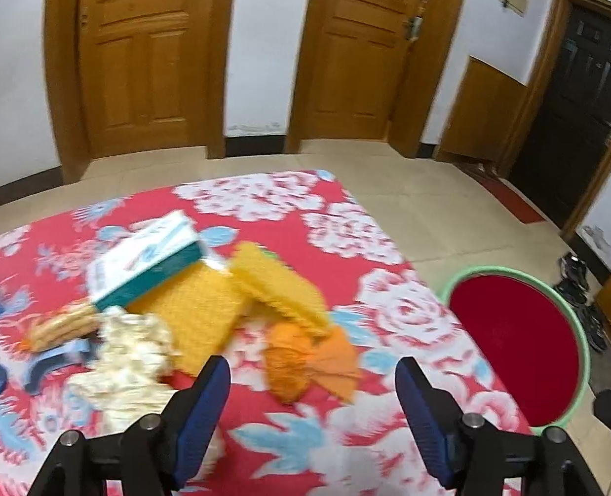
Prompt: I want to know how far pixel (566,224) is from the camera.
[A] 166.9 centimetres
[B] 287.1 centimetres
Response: A

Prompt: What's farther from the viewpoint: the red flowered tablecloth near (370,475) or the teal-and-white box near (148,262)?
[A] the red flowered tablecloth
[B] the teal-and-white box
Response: B

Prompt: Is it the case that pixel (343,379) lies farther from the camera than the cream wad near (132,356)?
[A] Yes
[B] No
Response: A

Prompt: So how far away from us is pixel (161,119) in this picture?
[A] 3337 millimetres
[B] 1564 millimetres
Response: B

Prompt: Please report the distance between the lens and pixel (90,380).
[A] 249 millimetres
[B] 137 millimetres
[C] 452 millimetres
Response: B

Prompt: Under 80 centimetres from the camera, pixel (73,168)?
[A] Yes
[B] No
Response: B

